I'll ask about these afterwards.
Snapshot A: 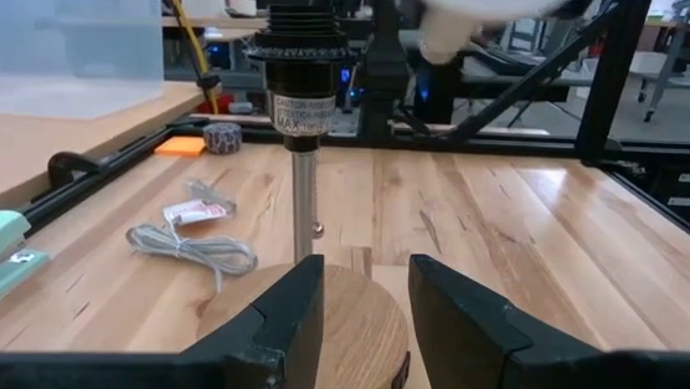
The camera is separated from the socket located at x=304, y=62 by 191 millimetres.
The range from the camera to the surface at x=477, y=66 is 1184 millimetres.
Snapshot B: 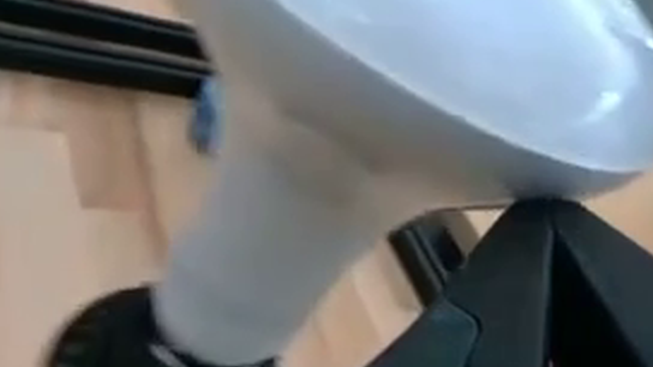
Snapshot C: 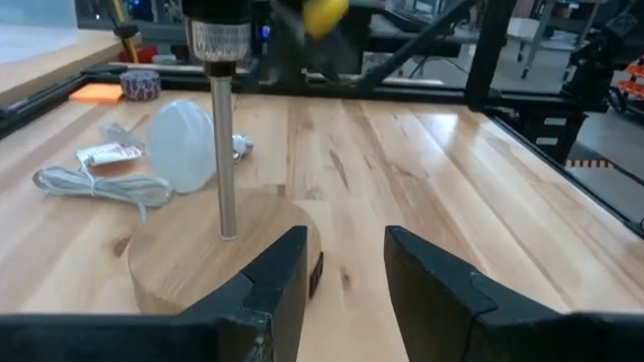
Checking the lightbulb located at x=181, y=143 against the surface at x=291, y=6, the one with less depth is the surface at x=291, y=6.
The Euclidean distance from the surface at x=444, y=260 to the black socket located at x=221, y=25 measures 163 millimetres.
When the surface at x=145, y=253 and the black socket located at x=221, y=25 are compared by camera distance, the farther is the surface at x=145, y=253.
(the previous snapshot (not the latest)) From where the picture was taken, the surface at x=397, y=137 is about 103 millimetres away.
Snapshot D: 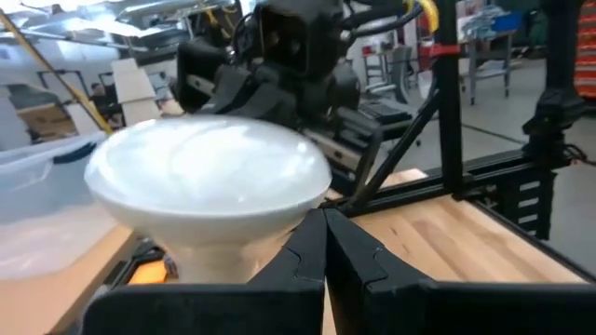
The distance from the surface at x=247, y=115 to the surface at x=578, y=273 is 507 millimetres.
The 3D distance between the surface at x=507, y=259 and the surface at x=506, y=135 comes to 3112 millimetres.
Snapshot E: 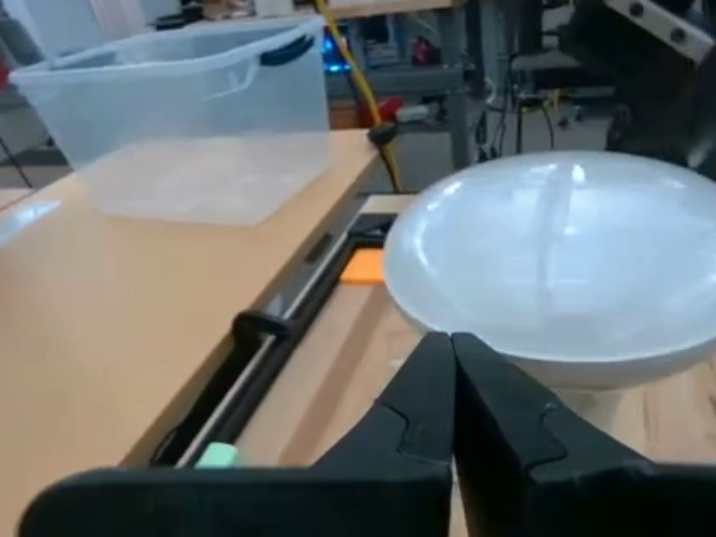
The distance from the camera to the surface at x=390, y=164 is 1085 millimetres.
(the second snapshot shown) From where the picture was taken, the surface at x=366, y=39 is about 99 millimetres away.
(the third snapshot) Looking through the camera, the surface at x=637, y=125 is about 3486 millimetres away.
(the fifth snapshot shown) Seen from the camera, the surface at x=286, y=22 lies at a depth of 941 millimetres.
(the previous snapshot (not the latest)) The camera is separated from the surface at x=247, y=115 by 197 millimetres.
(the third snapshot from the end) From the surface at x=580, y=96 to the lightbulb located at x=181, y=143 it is 780 millimetres.
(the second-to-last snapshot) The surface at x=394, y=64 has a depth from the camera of 3574 millimetres.
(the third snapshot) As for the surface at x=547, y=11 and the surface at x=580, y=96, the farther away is the surface at x=547, y=11.
